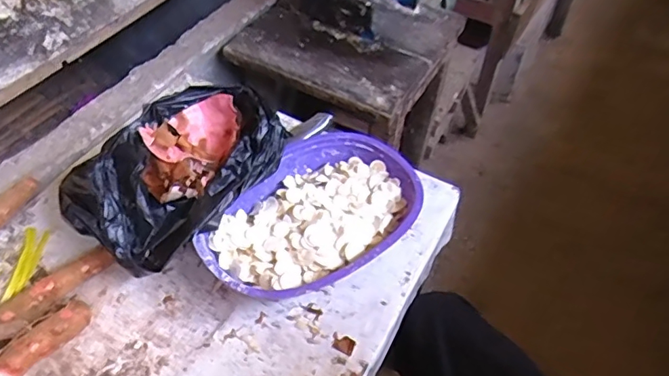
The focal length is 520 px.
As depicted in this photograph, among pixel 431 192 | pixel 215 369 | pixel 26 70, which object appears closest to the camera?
pixel 215 369

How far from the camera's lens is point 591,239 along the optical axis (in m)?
1.645

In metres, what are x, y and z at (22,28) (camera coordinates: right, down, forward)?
(-0.598, -0.305, 0.985)

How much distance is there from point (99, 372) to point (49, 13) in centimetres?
76.0

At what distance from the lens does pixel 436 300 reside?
28.64 inches

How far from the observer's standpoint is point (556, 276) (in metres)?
1.600

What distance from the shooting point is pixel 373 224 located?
0.684 metres

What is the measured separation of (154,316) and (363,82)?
53.5 cm

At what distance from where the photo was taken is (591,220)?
166.2cm

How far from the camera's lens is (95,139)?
2.756 feet

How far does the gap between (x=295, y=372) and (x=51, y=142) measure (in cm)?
54.7

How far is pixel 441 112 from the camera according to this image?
130.9 centimetres

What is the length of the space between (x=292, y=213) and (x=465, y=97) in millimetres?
1063

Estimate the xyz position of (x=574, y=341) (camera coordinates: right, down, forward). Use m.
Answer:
(0.717, 0.462, 1.570)

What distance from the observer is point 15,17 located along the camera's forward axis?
3.302ft

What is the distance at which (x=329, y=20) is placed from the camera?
102.2 centimetres

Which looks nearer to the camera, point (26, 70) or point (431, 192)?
point (431, 192)

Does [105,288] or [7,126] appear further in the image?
[7,126]

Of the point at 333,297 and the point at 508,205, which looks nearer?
the point at 333,297

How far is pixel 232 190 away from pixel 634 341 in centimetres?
144.7

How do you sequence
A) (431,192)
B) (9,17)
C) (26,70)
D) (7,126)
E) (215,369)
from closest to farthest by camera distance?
(215,369), (431,192), (26,70), (9,17), (7,126)

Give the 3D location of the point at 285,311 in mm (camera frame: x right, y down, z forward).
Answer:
(-62, 156, 643)

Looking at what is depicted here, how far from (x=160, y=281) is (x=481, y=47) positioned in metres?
1.175
